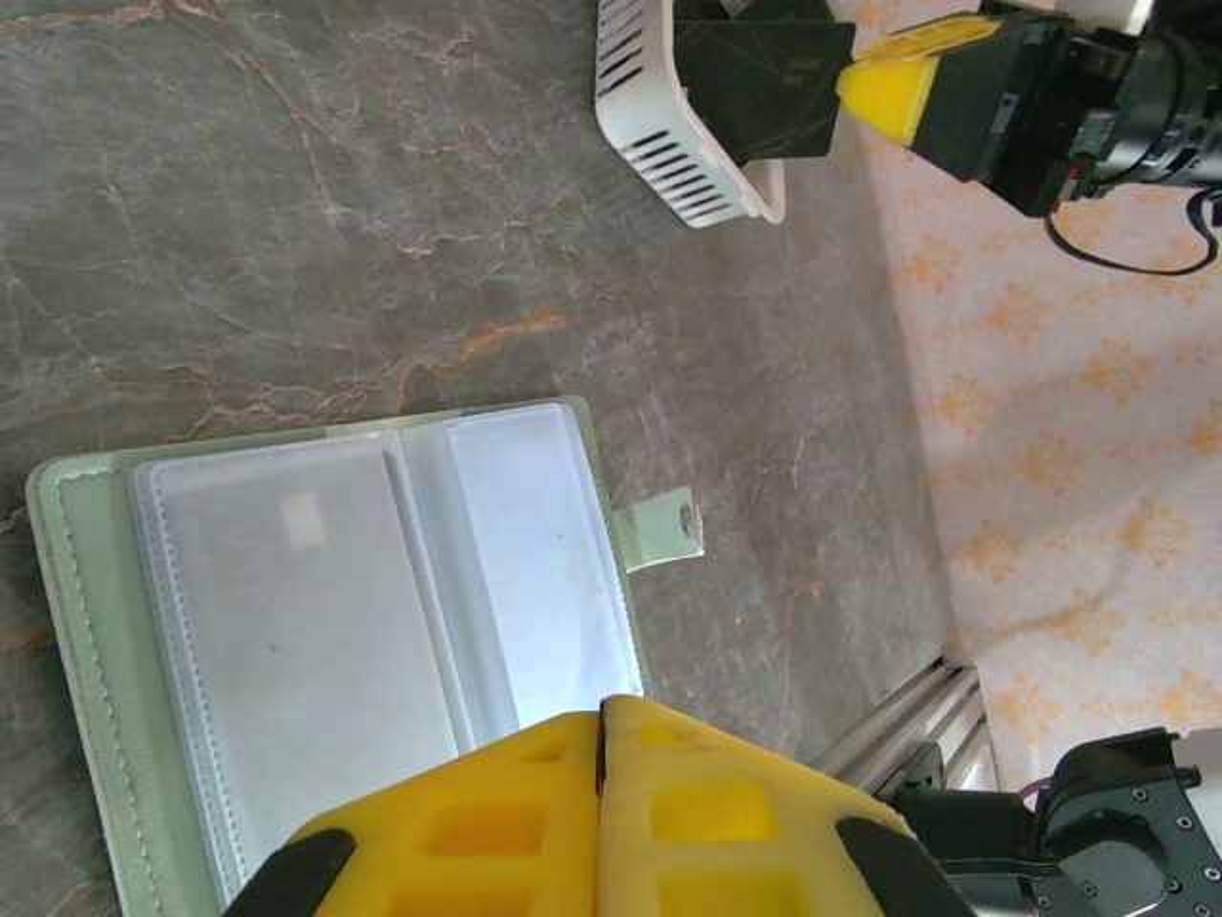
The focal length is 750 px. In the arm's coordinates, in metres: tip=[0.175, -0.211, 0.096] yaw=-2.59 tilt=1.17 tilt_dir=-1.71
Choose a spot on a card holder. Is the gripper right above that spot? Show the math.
Card holder: at (287, 631)
Going straight down, the gripper lands at: (261, 736)
Error right in the picture ≈ 0.002 m
Error up in the picture ≈ 0.019 m
Picture right, in the arm's axes = (cos(yaw), sin(yaw)) = (cos(-2.59), sin(-2.59)) = (-0.852, -0.524)
Picture up, in the arm's axes = (-sin(yaw), cos(yaw)) = (0.524, -0.852)
Move = error right * picture right + error up * picture up = 0.002 * (-0.852, -0.524) + 0.019 * (0.524, -0.852) = (0.008, -0.017) m
New position = tip + move = (0.175, -0.211) + (0.008, -0.017) = (0.183, -0.228) m
Length of the move = sqrt(0.008^2 + (-0.017)^2) = 0.019 m
Lined up (within 0.02 m)? 0.019 < 0.02, so yes
